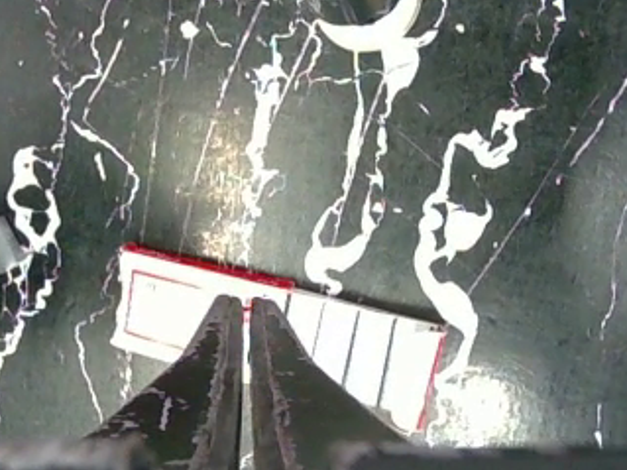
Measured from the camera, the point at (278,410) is 0.090 m away.
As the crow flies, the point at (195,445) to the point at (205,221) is 0.221 m.
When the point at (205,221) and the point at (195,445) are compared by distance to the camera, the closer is the point at (195,445).
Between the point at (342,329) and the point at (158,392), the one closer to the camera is the point at (158,392).
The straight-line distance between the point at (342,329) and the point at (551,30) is 0.124 m.
